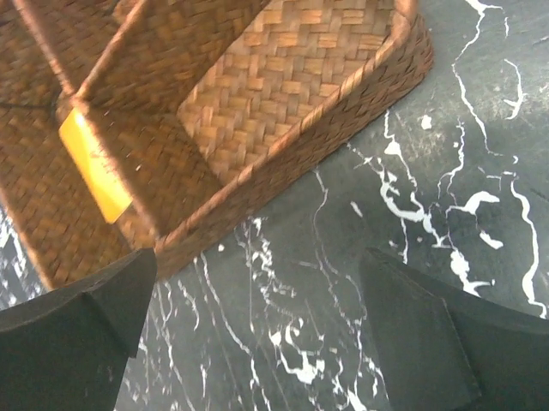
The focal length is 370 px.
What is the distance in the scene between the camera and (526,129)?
17.7 centimetres

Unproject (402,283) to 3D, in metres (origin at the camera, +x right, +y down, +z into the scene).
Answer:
(0.034, 0.021, 0.101)

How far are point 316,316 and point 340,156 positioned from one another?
0.104 meters

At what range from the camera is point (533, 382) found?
54 millimetres

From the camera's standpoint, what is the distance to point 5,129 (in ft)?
0.898

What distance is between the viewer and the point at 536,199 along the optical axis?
17.9 cm

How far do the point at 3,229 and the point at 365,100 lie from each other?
0.418 m

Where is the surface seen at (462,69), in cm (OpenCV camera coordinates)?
(9.2, -6.6, 18.4)

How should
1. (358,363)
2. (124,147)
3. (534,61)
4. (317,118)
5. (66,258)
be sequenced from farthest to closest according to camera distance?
1. (66,258)
2. (358,363)
3. (124,147)
4. (534,61)
5. (317,118)

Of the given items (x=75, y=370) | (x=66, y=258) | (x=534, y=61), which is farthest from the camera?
(x=66, y=258)

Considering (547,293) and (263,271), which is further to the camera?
(263,271)

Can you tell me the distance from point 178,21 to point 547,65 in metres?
0.177

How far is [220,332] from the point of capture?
10.94 inches

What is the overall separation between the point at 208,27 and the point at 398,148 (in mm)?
126

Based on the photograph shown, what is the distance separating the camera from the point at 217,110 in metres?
0.248

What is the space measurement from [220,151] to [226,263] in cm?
8.0

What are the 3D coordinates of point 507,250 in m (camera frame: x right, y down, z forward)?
(0.116, 0.022, 0.188)

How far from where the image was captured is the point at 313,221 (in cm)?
23.2

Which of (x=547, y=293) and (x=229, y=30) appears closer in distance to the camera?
(x=547, y=293)

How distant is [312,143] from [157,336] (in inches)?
9.05

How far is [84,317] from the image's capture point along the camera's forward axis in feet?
0.286

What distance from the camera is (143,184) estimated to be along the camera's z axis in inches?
7.91
